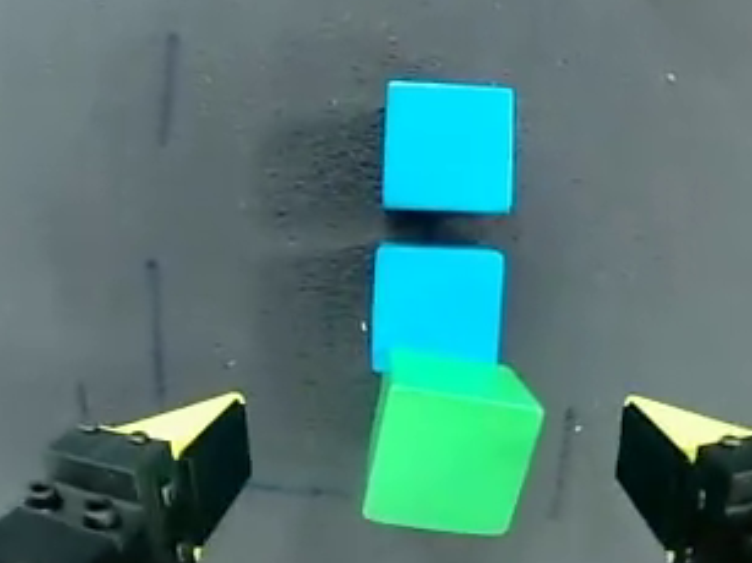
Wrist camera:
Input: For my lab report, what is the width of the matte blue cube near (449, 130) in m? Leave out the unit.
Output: 0.030
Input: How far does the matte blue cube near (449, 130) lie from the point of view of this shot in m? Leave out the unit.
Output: 0.119
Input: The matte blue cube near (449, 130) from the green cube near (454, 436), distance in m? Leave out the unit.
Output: 0.068
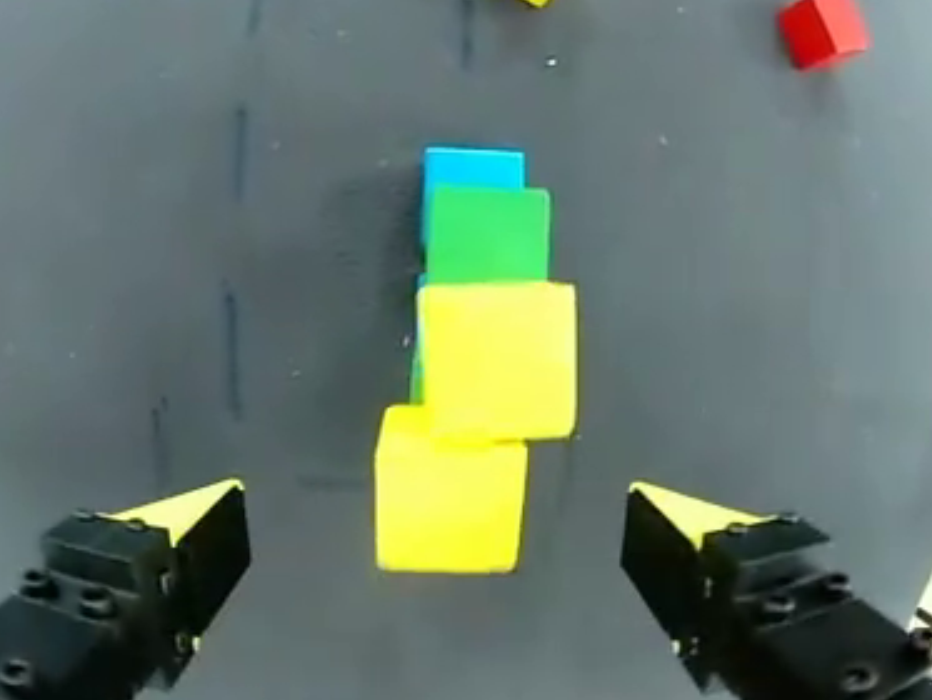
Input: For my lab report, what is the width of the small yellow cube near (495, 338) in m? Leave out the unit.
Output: 0.030
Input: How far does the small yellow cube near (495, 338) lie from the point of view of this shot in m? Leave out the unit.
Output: 0.100
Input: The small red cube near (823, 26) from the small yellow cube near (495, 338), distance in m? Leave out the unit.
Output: 0.210
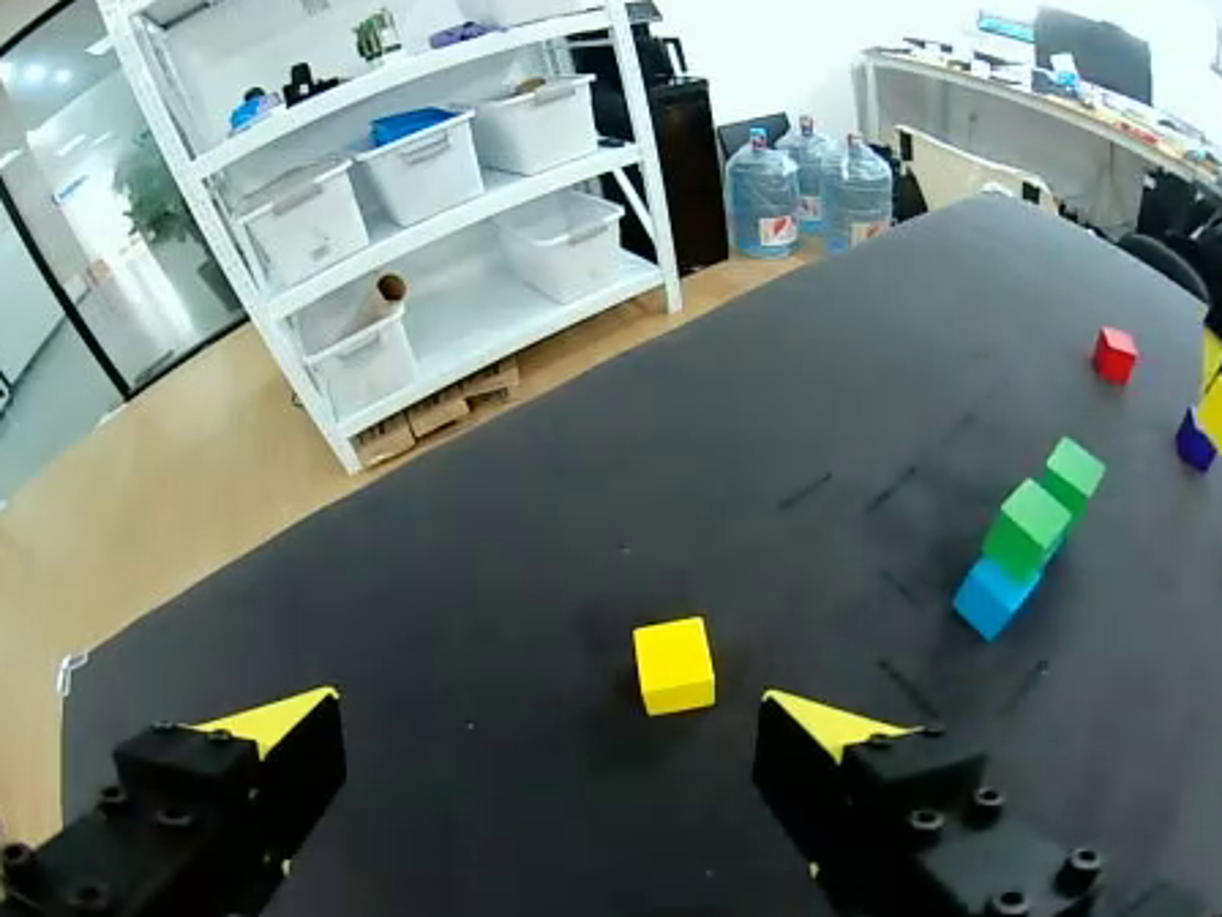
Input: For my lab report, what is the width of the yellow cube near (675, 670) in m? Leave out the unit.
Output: 0.029
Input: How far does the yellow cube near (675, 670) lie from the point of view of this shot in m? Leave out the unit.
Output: 0.218
